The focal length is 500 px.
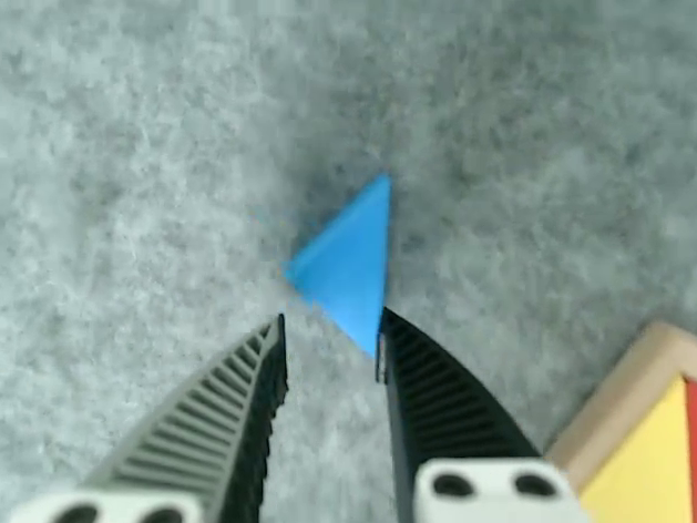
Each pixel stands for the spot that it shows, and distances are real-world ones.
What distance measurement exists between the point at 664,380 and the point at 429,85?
0.330 ft

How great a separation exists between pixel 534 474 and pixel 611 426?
0.270 ft

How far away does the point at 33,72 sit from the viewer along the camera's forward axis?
0.367 feet

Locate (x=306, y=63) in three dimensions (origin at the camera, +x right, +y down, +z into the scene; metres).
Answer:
(-0.009, -0.044, 0.111)

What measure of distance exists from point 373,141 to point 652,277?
0.081 m

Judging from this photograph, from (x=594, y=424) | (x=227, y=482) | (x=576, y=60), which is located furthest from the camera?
(x=594, y=424)

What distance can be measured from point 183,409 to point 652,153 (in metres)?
0.117

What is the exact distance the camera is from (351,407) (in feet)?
0.488

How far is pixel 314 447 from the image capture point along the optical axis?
155 mm

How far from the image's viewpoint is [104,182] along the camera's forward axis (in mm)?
121

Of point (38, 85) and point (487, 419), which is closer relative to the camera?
point (487, 419)

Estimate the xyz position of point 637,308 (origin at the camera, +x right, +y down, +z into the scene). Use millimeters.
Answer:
(78, 13, 135)

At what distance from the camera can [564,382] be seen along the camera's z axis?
0.146 metres

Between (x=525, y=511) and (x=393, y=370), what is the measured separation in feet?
0.132

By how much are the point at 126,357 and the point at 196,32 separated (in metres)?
0.088

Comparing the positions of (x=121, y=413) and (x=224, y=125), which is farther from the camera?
(x=121, y=413)

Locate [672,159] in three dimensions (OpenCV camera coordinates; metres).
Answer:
(0.076, -0.024, 0.118)

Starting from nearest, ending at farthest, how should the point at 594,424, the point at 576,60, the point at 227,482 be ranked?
the point at 227,482
the point at 576,60
the point at 594,424

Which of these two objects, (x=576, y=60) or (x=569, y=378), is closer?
(x=576, y=60)

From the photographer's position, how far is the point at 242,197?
123mm

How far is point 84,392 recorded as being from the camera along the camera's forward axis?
0.146 meters

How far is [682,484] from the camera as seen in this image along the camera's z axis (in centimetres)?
14.8

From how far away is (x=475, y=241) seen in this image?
128mm
